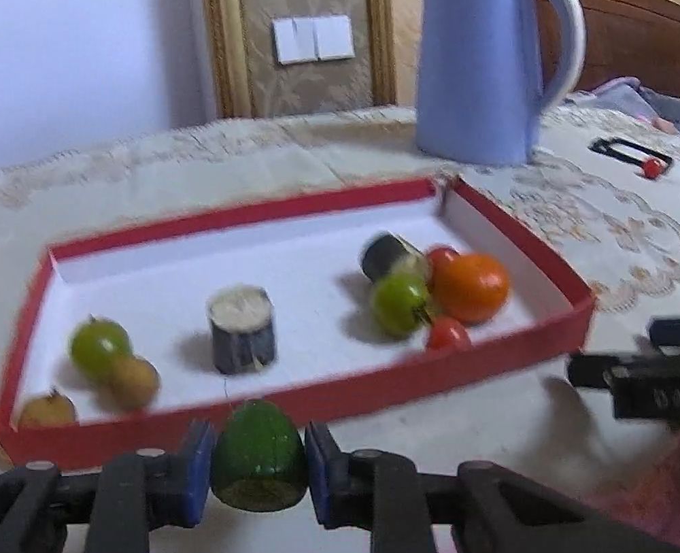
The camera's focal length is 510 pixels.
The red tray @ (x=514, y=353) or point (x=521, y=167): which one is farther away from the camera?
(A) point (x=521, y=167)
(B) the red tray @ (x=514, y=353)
A
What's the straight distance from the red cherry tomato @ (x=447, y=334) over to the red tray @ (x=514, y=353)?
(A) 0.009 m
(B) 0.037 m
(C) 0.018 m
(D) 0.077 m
B
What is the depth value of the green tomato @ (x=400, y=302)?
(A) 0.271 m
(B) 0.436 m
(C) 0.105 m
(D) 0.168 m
A
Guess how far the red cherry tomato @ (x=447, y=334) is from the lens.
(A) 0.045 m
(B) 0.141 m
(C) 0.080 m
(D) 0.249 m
D
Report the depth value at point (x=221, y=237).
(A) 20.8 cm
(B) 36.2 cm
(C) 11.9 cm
B
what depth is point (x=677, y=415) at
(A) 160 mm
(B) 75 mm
A
